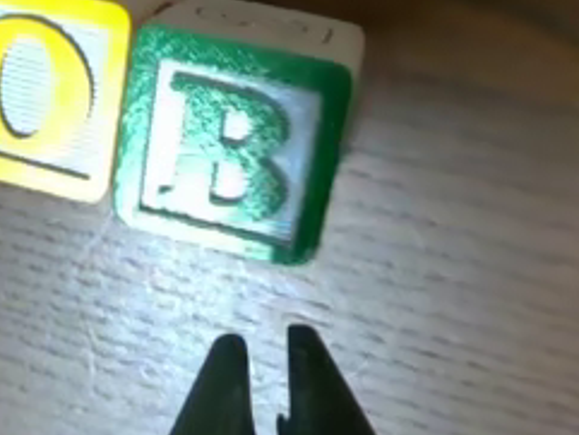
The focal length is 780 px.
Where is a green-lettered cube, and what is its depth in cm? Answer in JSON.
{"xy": [243, 70], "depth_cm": 10.2}
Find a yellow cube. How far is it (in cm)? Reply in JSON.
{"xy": [37, 15], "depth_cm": 10.6}
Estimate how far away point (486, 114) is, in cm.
12.8
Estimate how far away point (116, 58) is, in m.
0.105
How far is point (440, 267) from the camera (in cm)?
13.7
